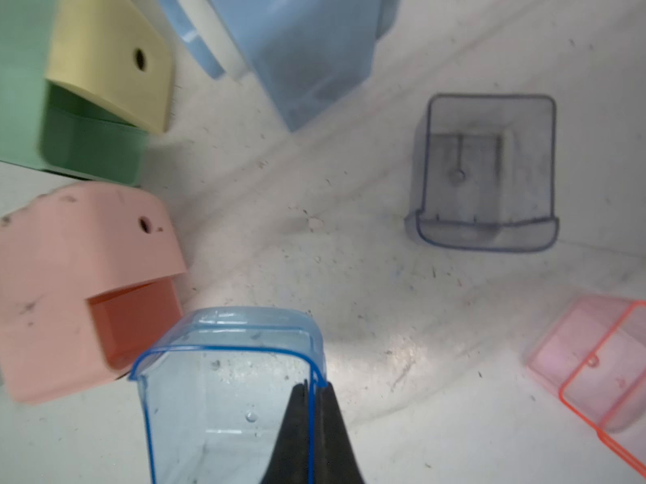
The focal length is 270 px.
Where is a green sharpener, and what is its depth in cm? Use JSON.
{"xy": [0, 84], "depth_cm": 10.9}
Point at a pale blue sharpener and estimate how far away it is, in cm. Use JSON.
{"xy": [305, 51], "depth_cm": 9.2}
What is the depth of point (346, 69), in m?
0.12
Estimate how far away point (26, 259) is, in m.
0.11
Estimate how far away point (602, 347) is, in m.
0.14
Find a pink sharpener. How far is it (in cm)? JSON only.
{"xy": [71, 284], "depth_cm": 10.7}
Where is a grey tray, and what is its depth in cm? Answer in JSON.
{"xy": [482, 176], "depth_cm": 13.9}
